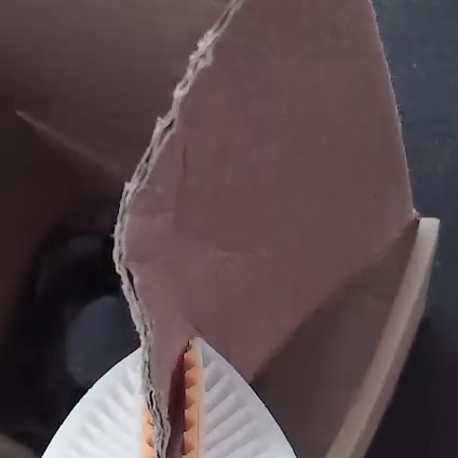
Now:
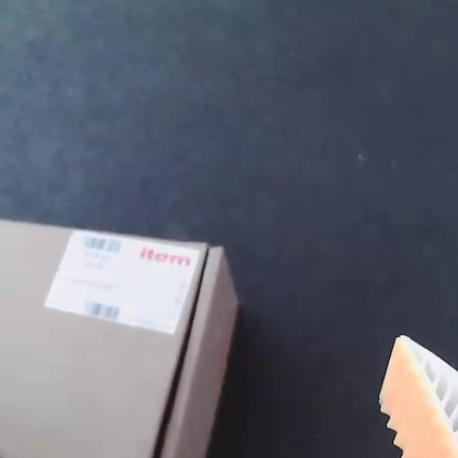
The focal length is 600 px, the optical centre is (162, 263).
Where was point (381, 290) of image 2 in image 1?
out of view
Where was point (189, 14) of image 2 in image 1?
out of view
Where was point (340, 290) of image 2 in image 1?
out of view
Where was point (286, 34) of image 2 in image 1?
out of view
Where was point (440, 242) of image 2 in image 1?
out of view
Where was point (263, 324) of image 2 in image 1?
[445, 326]
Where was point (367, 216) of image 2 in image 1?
out of view
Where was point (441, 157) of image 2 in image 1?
out of view
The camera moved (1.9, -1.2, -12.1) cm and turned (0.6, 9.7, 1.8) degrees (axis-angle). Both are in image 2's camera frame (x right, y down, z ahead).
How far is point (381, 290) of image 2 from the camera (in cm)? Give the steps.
Match in image 1: out of view, so can't triangulate
Depth ≈ 35.5 cm
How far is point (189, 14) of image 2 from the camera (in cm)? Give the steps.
Match in image 1: out of view, so can't triangulate
Depth ≈ 49.5 cm
